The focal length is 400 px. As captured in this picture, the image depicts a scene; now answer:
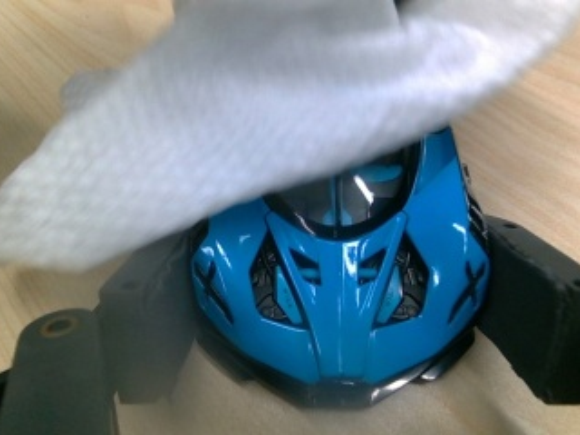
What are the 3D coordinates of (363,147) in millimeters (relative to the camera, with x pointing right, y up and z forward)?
(16, 15, 83)

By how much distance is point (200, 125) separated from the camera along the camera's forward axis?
83 millimetres

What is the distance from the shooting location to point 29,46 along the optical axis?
0.525 feet

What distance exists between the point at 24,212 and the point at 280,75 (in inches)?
2.45

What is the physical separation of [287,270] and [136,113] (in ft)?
0.148

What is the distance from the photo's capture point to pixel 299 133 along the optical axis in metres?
0.082

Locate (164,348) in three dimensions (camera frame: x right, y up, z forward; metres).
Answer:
(-0.023, -0.024, 0.071)

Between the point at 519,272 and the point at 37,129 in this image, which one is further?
the point at 37,129

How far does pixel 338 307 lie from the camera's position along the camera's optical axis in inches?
2.85

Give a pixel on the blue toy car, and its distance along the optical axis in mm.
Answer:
[341, 272], 74 mm

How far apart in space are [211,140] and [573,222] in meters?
0.106

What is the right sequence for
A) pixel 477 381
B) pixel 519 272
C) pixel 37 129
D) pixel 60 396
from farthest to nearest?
pixel 37 129
pixel 477 381
pixel 519 272
pixel 60 396

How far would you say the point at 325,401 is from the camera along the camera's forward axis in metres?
0.071

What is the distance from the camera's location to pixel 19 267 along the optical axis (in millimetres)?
111

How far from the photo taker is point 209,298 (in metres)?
0.075

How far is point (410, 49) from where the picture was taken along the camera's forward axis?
0.267ft
